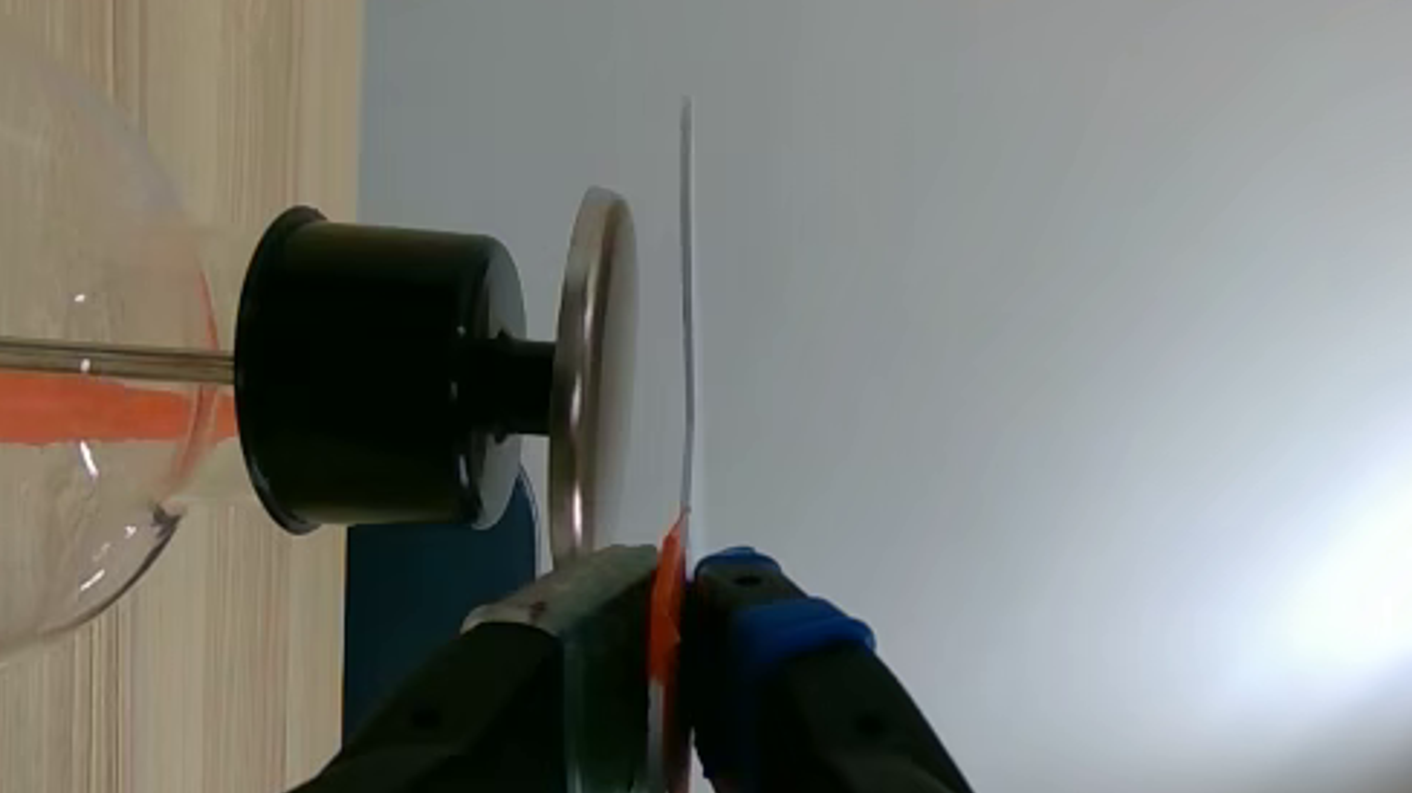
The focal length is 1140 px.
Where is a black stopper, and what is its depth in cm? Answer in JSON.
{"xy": [389, 383], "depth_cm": 12.4}
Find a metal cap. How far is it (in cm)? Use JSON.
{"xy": [594, 340], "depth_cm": 12.6}
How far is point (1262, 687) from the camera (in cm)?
200.2
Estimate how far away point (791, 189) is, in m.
1.13
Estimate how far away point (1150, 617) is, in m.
1.81
